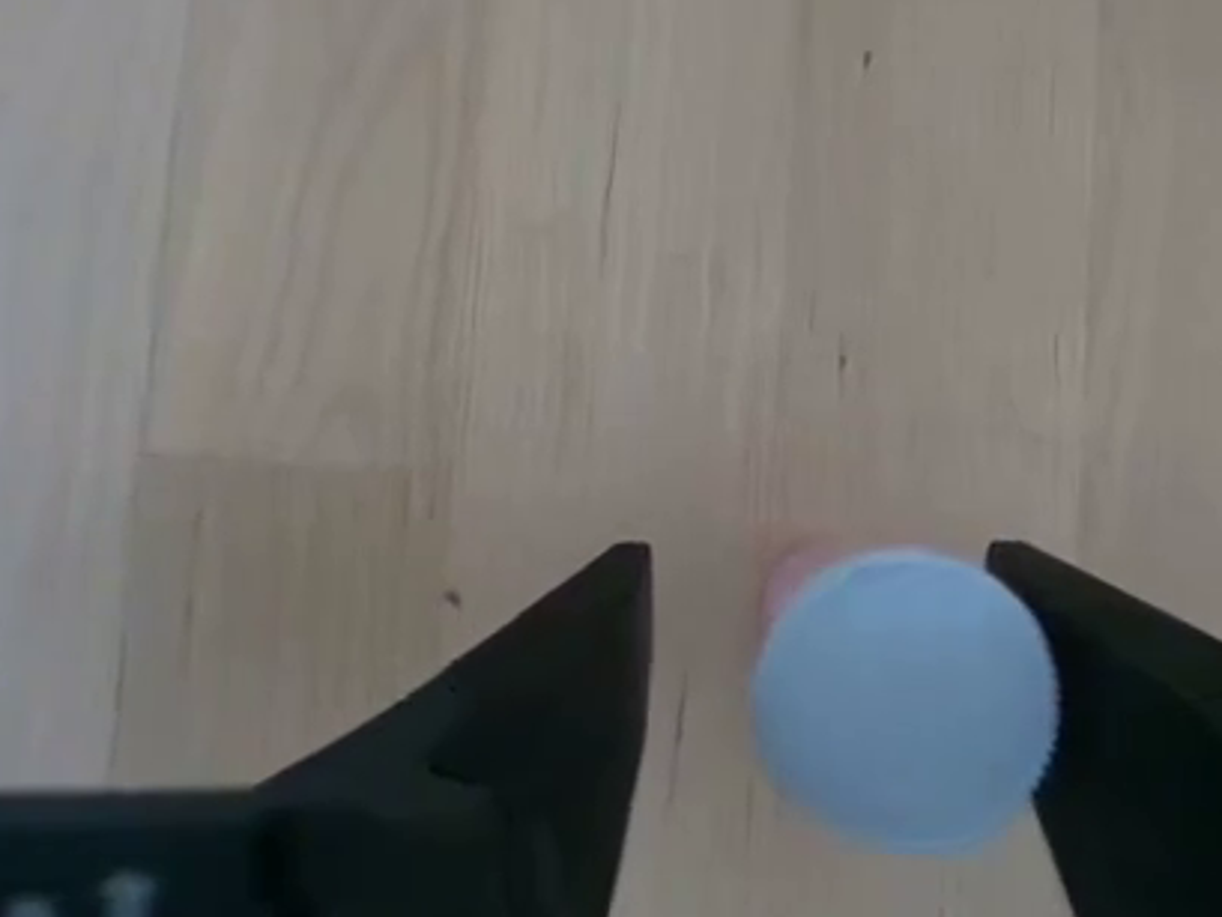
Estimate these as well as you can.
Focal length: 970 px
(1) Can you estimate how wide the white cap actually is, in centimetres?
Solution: 2.7 cm
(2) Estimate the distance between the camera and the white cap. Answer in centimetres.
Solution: 8.4 cm
